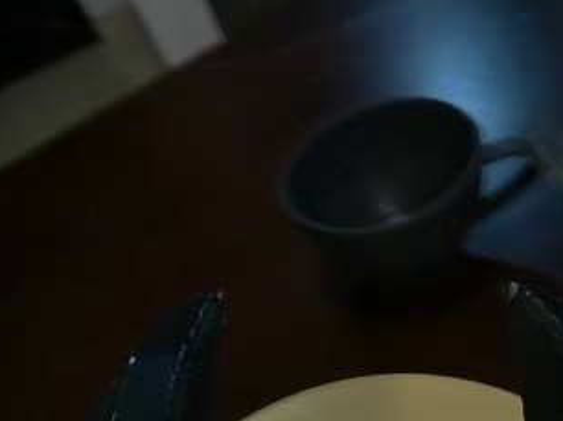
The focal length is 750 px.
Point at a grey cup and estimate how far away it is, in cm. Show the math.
Pixel: (387, 175)
Edges: (326, 248), (467, 114)
Size in the image = sqrt((467 - 326)^2 + (248 - 114)^2) = 195 px
Actual size ≈ 8.9 cm
Distance from the camera = focal length * actual size / size in the image = 750 * 8.9 / 195 = 34.2 cm
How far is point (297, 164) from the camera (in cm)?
35.8
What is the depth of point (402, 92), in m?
0.476
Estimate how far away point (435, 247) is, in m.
0.319
